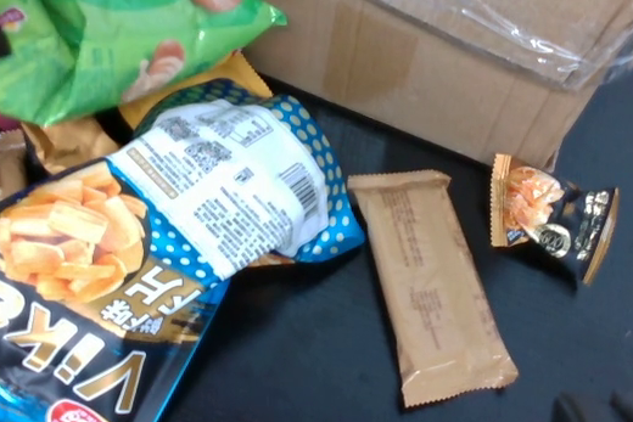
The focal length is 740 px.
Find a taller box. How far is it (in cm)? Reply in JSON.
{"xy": [476, 45], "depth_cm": 38.9}
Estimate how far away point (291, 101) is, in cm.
42.6
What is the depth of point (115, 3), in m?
0.381
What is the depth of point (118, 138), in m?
0.448
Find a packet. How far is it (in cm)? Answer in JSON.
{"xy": [452, 353], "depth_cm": 39.3}
